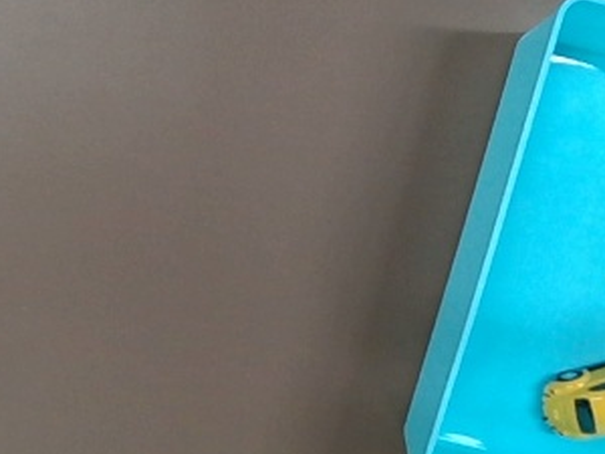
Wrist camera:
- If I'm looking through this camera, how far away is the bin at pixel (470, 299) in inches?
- 18.5 in
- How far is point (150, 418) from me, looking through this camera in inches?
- 22.1 in
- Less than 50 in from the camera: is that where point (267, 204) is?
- yes
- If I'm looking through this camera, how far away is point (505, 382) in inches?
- 22.5 in
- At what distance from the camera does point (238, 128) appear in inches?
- 21.2 in
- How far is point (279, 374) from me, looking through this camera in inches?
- 22.1 in
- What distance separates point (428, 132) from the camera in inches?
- 21.4 in
